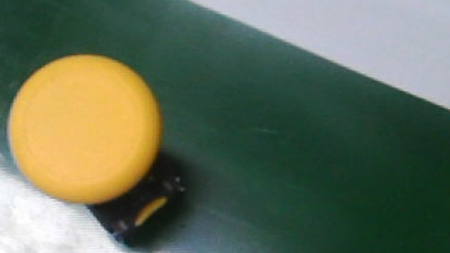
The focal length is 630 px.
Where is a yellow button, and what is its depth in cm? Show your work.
Position in the image: (85, 117)
Endpoints: (9, 129), (160, 129)
Apparent size = 160 − 9 = 151 px
Actual size ≈ 3.8 cm
Depth = focal length × actual size / apparent size = 630 × 3.8 / 151 = 15.9 cm
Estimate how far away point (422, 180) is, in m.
0.22
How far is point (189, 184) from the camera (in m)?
0.23
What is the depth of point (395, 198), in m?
0.22
